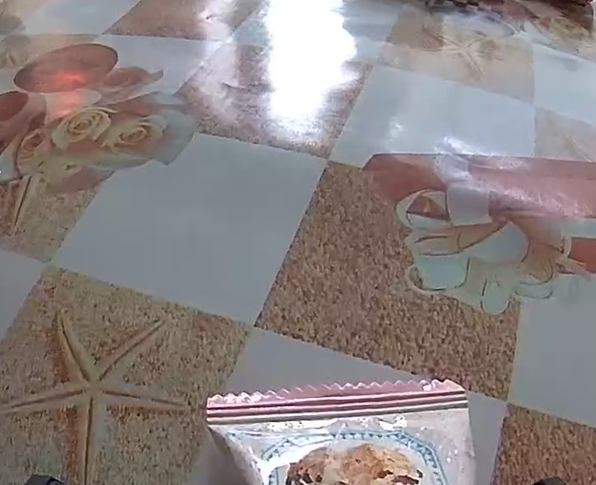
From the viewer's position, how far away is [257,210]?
6.25 inches

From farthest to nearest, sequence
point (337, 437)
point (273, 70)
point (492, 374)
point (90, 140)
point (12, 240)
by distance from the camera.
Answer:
point (273, 70), point (90, 140), point (12, 240), point (492, 374), point (337, 437)

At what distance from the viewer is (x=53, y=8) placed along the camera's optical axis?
0.27 m

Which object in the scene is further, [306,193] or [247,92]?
[247,92]

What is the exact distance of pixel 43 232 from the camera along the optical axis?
15.6 centimetres

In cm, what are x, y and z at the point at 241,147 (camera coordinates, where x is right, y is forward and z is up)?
(-1.8, 17.6, 3.2)

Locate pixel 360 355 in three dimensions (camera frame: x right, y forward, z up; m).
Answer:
(0.015, 0.129, -0.027)

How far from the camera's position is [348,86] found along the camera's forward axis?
0.655 ft

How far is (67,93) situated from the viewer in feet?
0.67

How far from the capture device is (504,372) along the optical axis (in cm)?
12.5

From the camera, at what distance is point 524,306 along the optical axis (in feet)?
0.45

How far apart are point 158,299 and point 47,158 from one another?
80mm

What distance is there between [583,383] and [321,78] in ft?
0.47

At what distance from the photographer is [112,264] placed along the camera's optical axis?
0.482ft

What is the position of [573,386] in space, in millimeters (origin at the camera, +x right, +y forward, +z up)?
(72, 122, -35)

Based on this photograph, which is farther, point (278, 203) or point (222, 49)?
point (222, 49)

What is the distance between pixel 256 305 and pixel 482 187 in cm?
8.2

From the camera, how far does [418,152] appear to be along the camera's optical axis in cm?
17.6

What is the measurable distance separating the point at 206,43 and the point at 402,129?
0.324ft

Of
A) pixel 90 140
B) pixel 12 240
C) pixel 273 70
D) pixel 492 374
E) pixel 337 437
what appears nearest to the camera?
pixel 337 437

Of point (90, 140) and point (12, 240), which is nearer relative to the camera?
point (12, 240)

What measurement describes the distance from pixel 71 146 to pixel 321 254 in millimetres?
102

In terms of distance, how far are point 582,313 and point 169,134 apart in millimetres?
144
